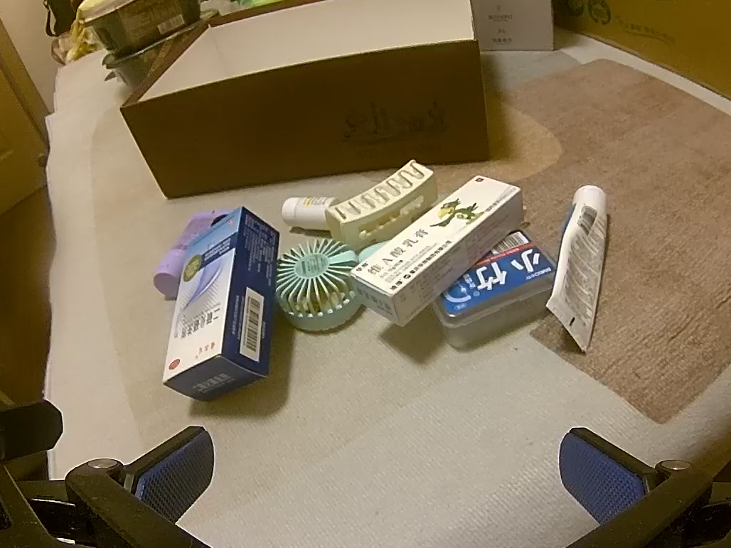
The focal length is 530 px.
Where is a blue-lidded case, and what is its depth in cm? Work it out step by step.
Position in the image: (495, 293)
Edges: (446, 340), (547, 255)
Size in pixels = √((547 − 446)² + (340 − 255)²) = 132 px
Actual size ≈ 8.7 cm
Depth = focal length × actual size ÷ size in pixels = 530 × 8.7 ÷ 132 = 34.9 cm
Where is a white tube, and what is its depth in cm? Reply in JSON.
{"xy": [580, 261], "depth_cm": 34.0}
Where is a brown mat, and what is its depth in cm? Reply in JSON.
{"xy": [708, 240], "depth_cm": 35.4}
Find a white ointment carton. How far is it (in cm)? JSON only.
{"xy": [438, 258], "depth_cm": 31.6}
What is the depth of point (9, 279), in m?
1.402
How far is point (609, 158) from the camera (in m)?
0.442
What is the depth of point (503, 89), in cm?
55.5
